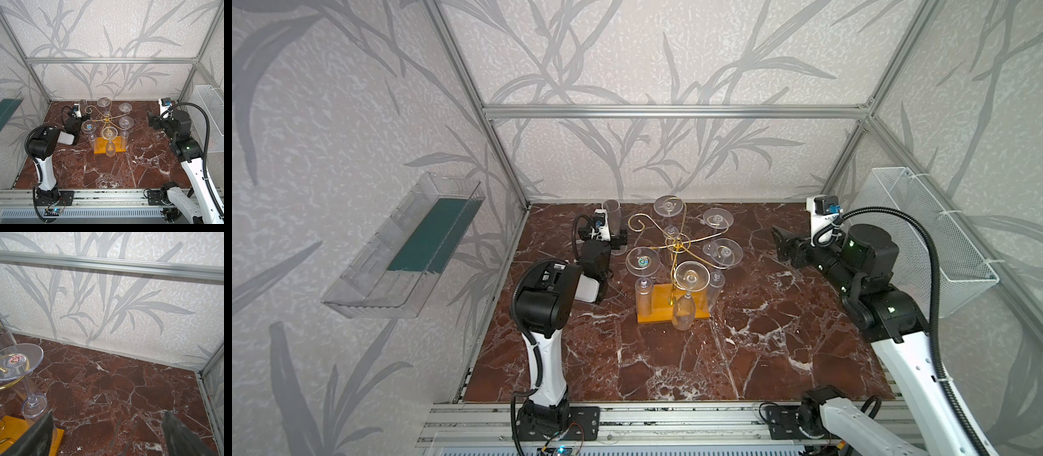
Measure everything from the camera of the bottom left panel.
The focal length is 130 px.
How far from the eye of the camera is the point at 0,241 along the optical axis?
19.42 inches

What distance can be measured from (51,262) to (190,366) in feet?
2.483

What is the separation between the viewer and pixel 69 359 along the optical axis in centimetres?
62.3

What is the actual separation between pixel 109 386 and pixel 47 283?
0.510 meters

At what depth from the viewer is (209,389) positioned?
0.589 meters

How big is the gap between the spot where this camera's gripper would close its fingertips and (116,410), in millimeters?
405

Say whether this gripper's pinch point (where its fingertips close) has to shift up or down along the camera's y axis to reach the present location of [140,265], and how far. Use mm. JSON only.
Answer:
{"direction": "up", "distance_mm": 295}

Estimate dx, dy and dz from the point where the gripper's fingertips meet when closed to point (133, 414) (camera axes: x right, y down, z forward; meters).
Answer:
(0.082, 0.186, 0.356)

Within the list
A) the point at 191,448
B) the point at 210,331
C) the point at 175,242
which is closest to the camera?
the point at 191,448

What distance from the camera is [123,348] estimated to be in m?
0.683

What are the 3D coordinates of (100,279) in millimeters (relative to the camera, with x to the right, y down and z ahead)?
(-47, -240, 505)

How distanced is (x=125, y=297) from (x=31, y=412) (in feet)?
1.541

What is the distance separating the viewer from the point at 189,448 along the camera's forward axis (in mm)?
65

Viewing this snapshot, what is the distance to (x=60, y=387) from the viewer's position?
0.507 meters

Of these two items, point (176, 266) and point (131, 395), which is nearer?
point (176, 266)

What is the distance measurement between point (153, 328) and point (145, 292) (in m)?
0.159

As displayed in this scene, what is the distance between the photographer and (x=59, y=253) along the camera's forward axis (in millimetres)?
476

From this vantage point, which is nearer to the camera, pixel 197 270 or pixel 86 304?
pixel 197 270

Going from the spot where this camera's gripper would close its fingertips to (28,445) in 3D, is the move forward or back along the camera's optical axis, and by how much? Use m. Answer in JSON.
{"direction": "back", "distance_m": 0.031}

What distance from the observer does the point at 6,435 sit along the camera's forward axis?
1.200ft

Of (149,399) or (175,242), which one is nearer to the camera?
(175,242)

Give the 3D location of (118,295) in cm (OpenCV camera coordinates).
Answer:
(2.4, -19.0, 52.5)

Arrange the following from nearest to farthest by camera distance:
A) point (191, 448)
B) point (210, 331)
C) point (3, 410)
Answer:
point (191, 448) < point (3, 410) < point (210, 331)

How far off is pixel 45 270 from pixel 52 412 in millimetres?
533

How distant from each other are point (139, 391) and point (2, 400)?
0.534 metres

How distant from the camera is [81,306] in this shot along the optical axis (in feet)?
1.956

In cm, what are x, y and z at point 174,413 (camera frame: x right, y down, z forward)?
(22.2, 23.5, 46.2)
